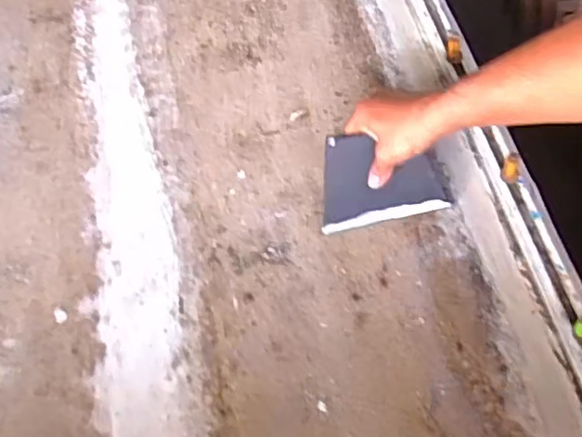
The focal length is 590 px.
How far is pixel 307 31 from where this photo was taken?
2.751ft

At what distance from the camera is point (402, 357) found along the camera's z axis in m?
0.614

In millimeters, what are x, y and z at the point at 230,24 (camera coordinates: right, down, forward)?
(-84, -286, 872)

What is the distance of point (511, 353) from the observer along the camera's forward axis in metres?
0.587

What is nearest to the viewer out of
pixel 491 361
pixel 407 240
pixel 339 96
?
pixel 491 361

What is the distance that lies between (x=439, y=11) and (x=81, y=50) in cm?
52.3

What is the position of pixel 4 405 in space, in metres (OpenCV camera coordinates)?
(-0.295, 0.195, 0.686)

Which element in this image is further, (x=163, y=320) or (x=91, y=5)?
(x=91, y=5)

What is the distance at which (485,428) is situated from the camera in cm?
56.6

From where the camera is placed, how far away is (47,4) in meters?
0.961

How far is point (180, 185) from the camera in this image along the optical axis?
776mm

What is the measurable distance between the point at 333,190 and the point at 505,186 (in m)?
0.192

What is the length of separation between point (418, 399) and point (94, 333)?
366 mm

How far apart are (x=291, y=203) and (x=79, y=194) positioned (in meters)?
0.275

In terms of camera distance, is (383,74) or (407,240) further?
(383,74)

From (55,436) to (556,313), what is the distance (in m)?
0.530

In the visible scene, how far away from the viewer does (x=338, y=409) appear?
0.608 m

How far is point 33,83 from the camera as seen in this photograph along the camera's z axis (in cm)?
89.2

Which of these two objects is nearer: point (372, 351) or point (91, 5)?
point (372, 351)

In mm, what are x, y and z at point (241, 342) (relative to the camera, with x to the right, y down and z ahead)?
(-49, 134, 666)

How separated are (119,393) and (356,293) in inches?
10.68

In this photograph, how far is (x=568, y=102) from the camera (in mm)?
469

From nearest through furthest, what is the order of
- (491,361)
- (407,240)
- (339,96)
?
(491,361) → (407,240) → (339,96)
